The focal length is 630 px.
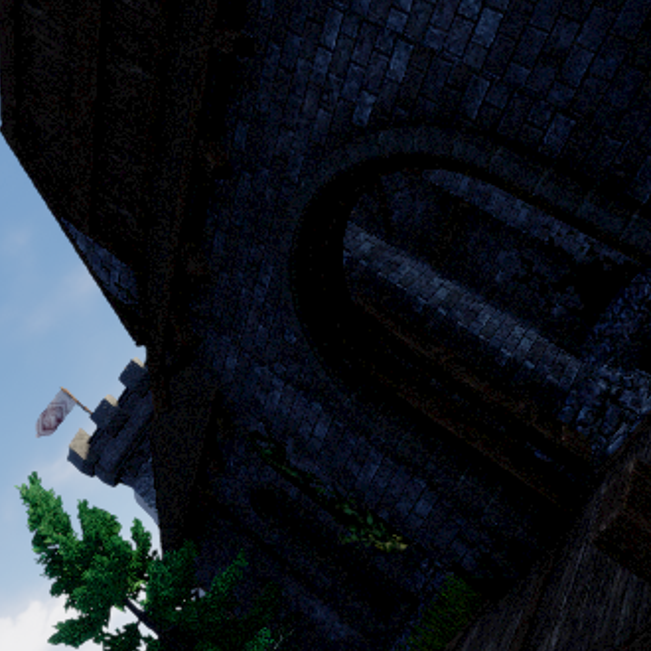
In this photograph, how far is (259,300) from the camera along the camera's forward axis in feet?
25.2

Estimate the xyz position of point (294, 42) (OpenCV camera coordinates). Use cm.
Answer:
(-29, -271, 570)

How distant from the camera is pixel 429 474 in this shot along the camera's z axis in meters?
7.45

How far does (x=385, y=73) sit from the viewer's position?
17.6 ft

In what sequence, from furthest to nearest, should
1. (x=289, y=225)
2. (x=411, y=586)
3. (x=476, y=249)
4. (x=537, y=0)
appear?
(x=476, y=249) → (x=411, y=586) → (x=289, y=225) → (x=537, y=0)

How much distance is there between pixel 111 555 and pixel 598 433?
10.8m

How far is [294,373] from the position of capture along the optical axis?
793cm

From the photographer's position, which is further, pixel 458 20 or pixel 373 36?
pixel 373 36

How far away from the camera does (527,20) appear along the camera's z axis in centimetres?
449

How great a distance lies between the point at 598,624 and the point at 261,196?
4844 millimetres

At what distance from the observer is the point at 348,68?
5530 millimetres

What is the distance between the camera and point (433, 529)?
7.78 meters

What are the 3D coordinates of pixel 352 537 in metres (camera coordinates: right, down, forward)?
(0.54, 4.17, 13.48)

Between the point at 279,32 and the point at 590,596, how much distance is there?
5.29 m

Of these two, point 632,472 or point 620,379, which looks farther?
point 620,379

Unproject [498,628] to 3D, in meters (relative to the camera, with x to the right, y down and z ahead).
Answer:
(1.76, 3.02, 6.94)

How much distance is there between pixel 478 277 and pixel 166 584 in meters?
10.0

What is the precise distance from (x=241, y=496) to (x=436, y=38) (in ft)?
42.3

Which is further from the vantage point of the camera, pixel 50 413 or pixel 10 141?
pixel 50 413

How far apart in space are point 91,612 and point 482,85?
534 inches

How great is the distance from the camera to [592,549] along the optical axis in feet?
17.3

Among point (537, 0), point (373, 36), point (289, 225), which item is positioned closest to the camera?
point (537, 0)

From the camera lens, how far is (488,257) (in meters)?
15.2
